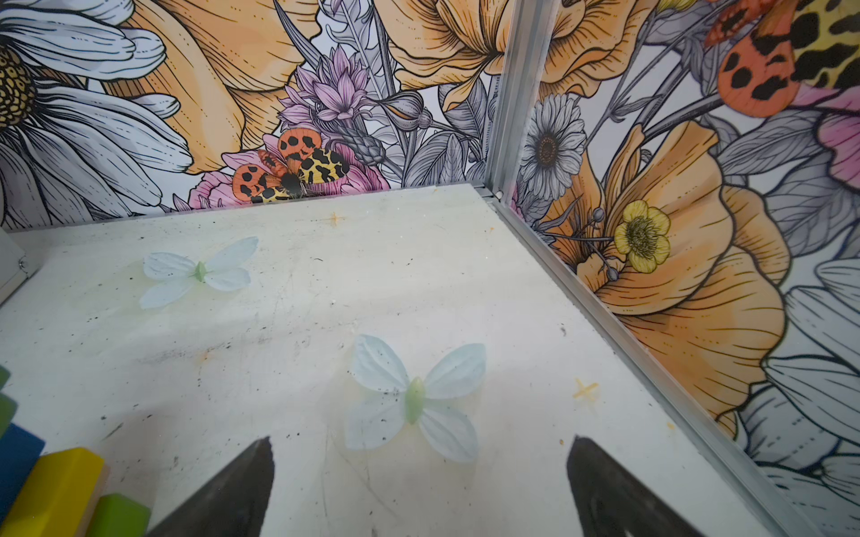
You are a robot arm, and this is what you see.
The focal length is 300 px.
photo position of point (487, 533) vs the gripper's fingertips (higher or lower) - Lower.
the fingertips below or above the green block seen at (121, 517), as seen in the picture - Above.
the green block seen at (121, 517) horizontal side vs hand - Left.
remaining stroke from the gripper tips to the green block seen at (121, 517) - 0.6 inches.
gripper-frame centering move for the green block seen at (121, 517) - 5.3 inches to the left; 2.4 inches down.
